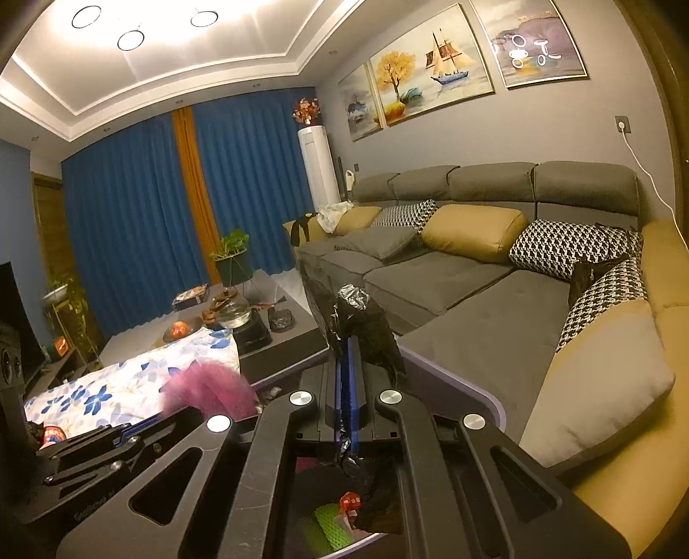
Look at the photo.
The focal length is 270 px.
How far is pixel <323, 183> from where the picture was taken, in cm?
Approximately 302 centimeters.
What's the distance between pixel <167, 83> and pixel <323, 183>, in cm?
Straight line: 229 centimeters.
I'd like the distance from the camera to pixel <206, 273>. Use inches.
Maybe 113 inches.
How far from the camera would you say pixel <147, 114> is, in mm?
Approximately 2003 millimeters.
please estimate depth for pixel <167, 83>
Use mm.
Roughly 1820 millimeters.
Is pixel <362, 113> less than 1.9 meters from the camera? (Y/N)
N
